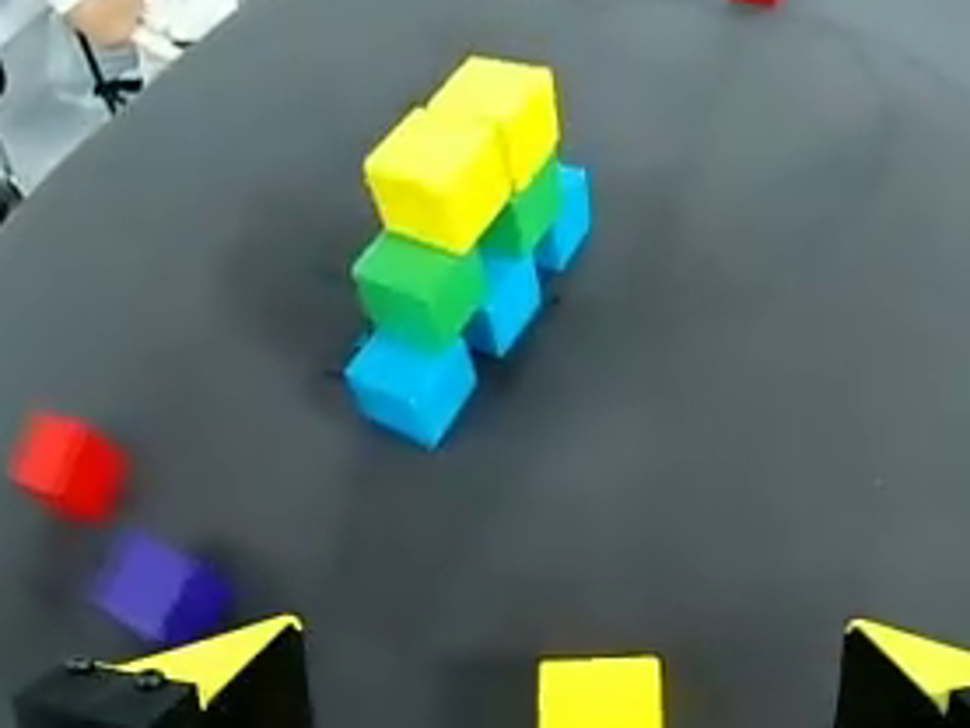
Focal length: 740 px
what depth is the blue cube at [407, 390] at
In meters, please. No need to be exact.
0.24m
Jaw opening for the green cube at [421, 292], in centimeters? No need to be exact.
4cm
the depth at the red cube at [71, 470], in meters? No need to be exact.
0.23m
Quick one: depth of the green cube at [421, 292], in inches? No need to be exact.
9in
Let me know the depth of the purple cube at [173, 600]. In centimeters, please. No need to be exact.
20cm
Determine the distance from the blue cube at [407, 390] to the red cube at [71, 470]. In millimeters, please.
137mm
